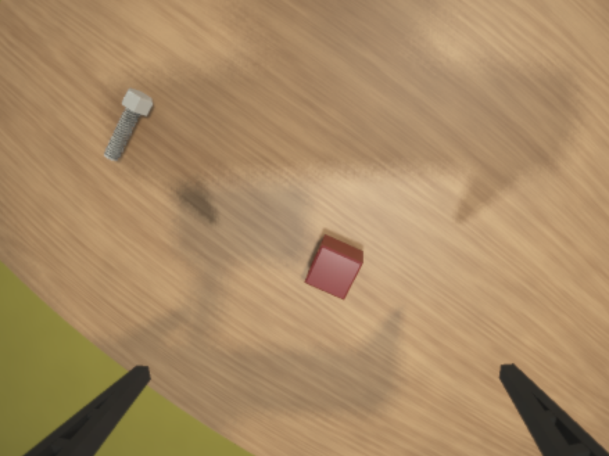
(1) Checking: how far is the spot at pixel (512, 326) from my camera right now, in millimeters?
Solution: 237 millimeters
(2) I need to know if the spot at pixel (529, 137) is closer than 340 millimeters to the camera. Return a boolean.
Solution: true
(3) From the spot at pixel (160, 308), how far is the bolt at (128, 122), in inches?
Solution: 4.4 inches
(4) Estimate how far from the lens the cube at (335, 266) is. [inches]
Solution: 8.6 inches
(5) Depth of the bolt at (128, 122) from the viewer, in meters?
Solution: 0.226 meters
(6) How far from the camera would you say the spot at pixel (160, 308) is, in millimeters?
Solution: 262 millimeters
